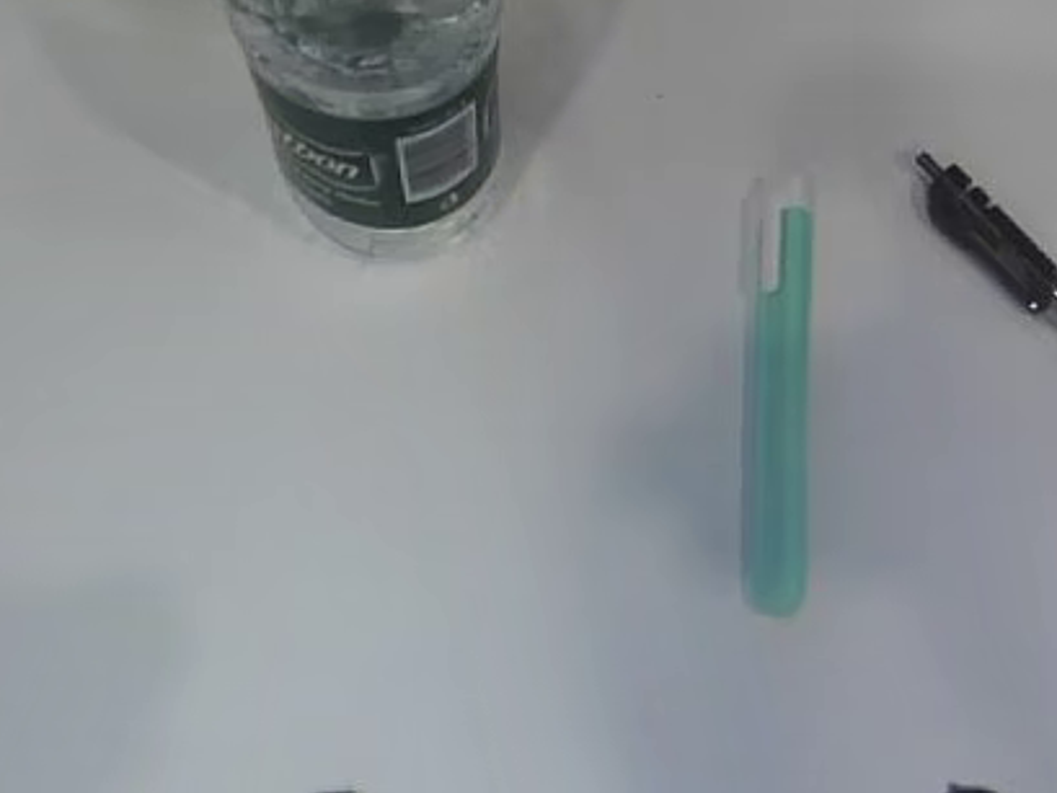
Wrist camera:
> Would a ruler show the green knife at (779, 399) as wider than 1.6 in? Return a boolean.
False
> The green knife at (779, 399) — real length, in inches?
~4.7 in.
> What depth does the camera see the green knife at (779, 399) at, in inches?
~14.0 in.
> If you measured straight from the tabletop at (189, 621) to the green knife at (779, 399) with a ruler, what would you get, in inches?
~6.7 in.
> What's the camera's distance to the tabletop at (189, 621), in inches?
~13.2 in.
